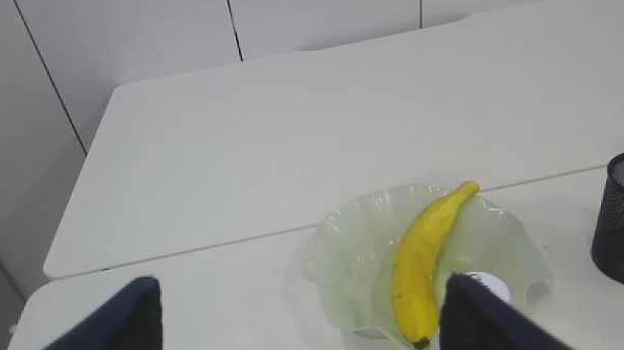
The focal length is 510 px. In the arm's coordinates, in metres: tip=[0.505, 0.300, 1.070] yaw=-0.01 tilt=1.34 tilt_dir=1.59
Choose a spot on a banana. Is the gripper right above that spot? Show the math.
Banana: pixel (416, 310)
Spot straight below the gripper: below the image
Error right in the image ≈ 0.072 m
Error up in the image ≈ 0.211 m
Image right, in the arm's axes = (cos(yaw), sin(yaw)) = (cos(-0.01), sin(-0.01)) = (1.000, -0.010)
Image up, in the arm's axes = (-sin(yaw), cos(yaw)) = (0.010, 1.000)
Move = error right * image right + error up * image up = 0.072 * (1.000, -0.010) + 0.211 * (0.010, 1.000) = (0.074, 0.210) m
Goal = tip + move = (0.505, 0.300) + (0.074, 0.210) = (0.579, 0.510) m
Length of the move = sqrt(0.074^2 + 0.210^2) = 0.223 m
Lined up (within 0.02 m)? 0.223 >= 0.02, so no
